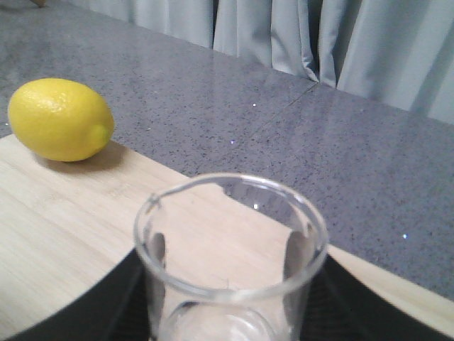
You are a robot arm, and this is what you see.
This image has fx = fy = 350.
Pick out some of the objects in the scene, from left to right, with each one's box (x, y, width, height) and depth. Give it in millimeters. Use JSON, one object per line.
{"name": "yellow lemon", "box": [8, 78, 106, 83], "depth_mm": 254}
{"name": "gray curtain", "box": [67, 0, 387, 124], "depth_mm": 478}

